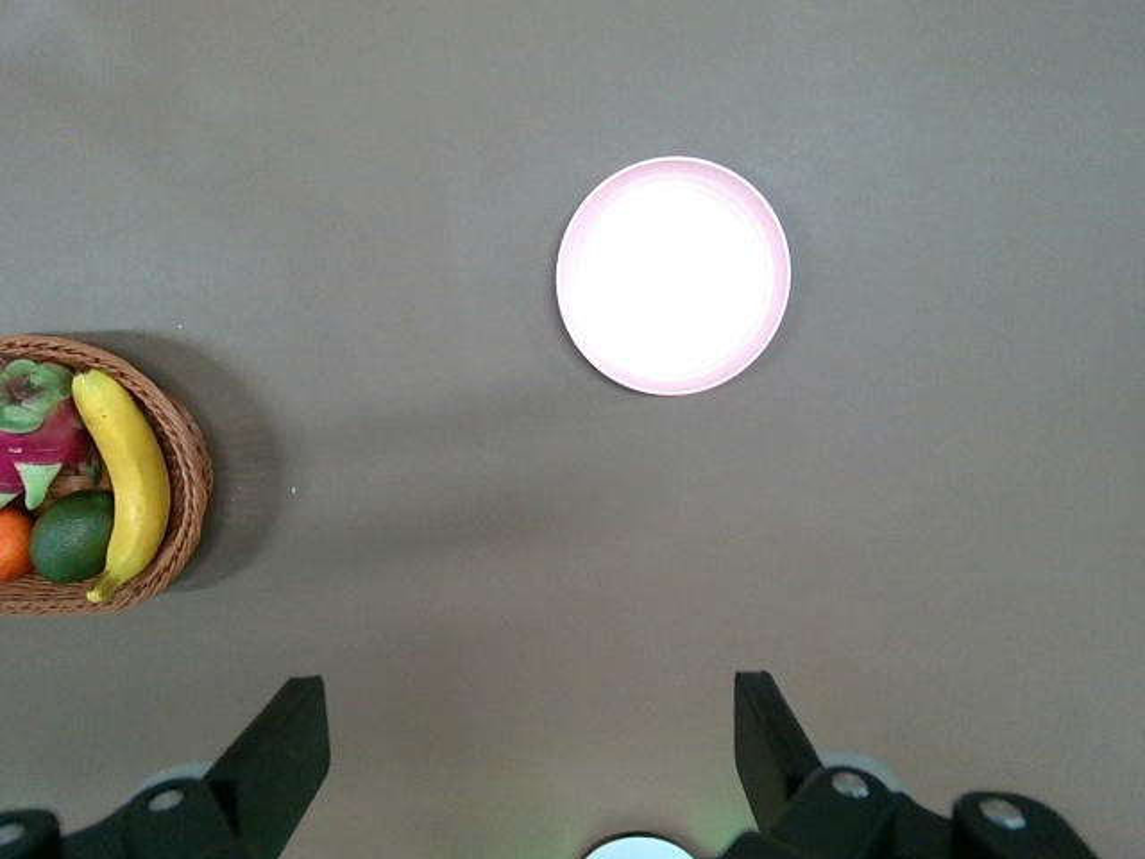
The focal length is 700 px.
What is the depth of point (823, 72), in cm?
56.1
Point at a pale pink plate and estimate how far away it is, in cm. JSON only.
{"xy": [673, 260], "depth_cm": 58.7}
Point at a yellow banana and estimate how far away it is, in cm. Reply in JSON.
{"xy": [113, 419], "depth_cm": 55.4}
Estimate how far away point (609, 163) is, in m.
0.580
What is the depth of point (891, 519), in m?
0.632
